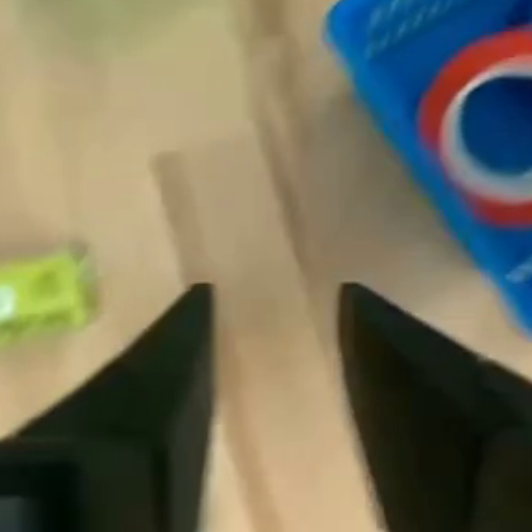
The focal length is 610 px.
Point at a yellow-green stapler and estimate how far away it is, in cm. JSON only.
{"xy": [19, 301], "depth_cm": 21.8}
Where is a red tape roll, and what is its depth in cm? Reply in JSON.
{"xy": [527, 119], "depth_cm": 21.9}
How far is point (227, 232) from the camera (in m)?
0.230
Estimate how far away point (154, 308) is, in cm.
23.0
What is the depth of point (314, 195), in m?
0.229
